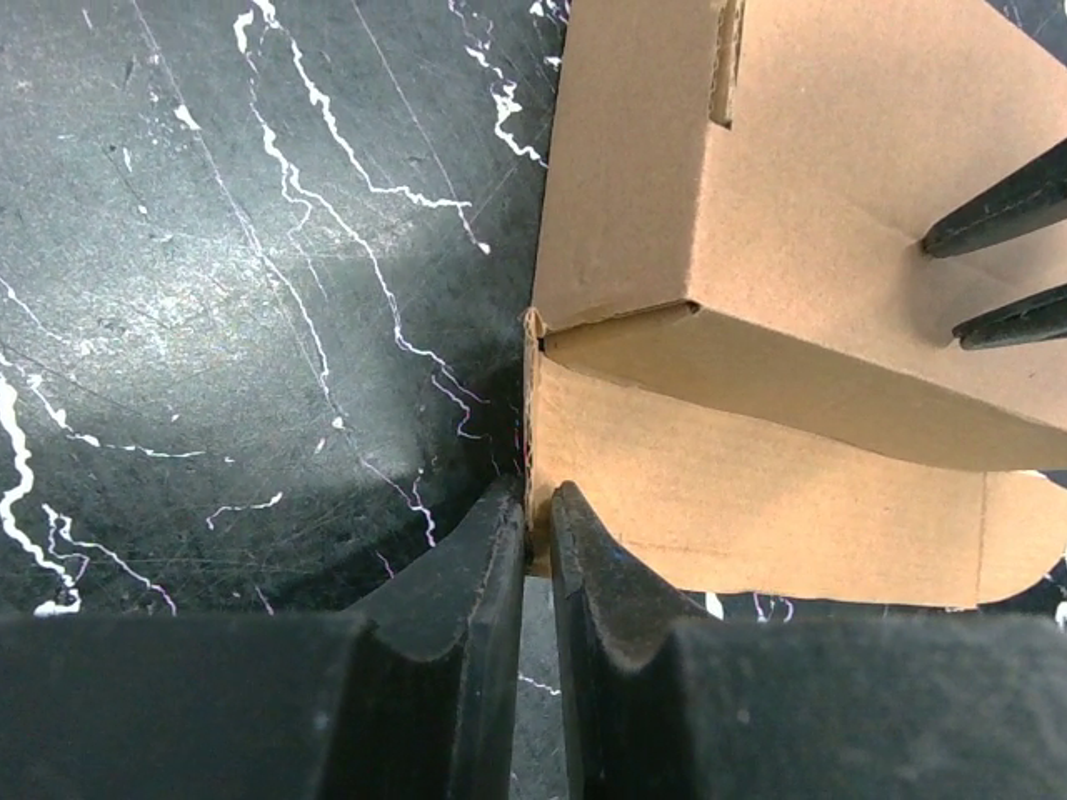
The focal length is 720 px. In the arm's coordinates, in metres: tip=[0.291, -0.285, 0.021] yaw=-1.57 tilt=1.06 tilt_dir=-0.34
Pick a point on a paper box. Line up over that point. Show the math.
Paper box: pixel (779, 125)
Where the gripper would land: (528, 491)
Gap right in the picture ~ 0.022 m
Gap up in the picture ~ 0.065 m
Picture right, in the arm's axes = (cos(yaw), sin(yaw)) = (cos(-1.57), sin(-1.57)) = (0.001, -1.000)
Picture up, in the arm's axes = (-sin(yaw), cos(yaw)) = (1.000, 0.001)
Move = gap right * picture right + gap up * picture up = 0.022 * (0.001, -1.000) + 0.065 * (1.000, 0.001) = (0.065, -0.022) m
Goal = tip + move = (0.291, -0.285) + (0.065, -0.022) = (0.356, -0.307) m
Distance to move = sqrt(0.065**2 + (-0.022)**2) = 0.069 m
Already lined up (within 0.02 m)? 0.069 >= 0.02, so no
